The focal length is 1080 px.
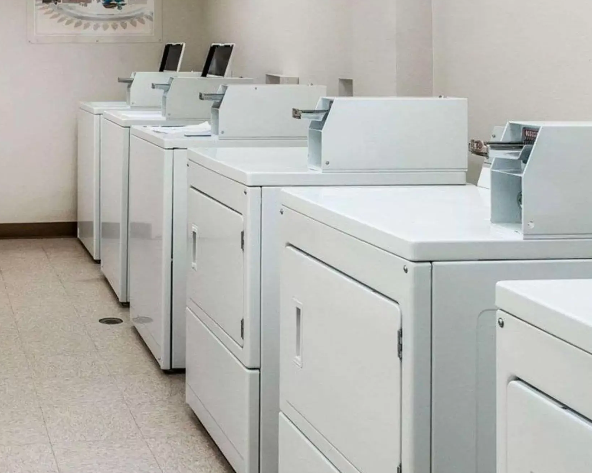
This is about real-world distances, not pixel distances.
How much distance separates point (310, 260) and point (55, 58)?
542 centimetres

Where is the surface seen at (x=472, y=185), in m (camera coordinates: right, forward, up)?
(0.49, 3.03, 0.14)

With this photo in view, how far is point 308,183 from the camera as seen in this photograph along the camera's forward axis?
9.43 feet

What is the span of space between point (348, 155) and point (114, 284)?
2736mm

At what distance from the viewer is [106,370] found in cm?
419

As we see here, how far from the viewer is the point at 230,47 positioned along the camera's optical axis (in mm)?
5384

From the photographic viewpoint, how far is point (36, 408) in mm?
3720

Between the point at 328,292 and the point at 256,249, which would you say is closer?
the point at 328,292

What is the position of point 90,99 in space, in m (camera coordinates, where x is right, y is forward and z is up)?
(-1.39, 7.31, 0.94)

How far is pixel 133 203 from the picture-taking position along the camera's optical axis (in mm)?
4751

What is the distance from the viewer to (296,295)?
2.33m

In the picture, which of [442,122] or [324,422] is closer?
[324,422]

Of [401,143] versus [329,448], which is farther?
[401,143]

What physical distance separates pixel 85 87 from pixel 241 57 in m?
1.48

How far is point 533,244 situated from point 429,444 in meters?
0.38

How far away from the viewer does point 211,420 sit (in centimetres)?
329

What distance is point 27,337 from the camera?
15.3 feet

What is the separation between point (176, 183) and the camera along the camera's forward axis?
399 cm

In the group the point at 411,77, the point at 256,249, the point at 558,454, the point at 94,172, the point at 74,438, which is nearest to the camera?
the point at 558,454

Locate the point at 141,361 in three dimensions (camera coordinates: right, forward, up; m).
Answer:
(-0.61, 4.31, -0.50)

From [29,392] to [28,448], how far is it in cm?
58

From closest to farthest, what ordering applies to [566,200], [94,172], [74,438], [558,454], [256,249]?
[558,454] < [566,200] < [256,249] < [74,438] < [94,172]

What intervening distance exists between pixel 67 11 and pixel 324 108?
4.72 meters
